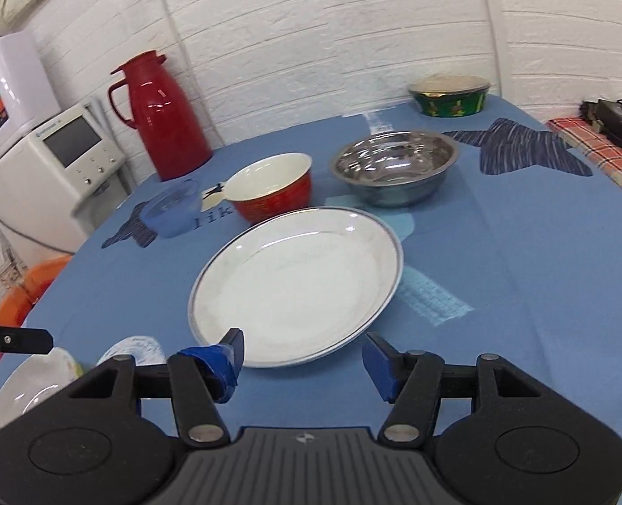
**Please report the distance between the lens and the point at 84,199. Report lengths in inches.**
The point at 84,199 sits about 24.9 inches away.

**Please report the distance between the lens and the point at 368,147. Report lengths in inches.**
The point at 368,147 sits about 15.3 inches away.

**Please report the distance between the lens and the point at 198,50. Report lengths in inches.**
The point at 198,50 sits about 24.2 inches away.

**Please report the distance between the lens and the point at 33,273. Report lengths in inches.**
The point at 33,273 sits about 29.0 inches away.

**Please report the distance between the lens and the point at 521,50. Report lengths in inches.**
The point at 521,50 sits about 20.6 inches away.

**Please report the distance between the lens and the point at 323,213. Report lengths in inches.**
The point at 323,213 sits about 12.5 inches away.

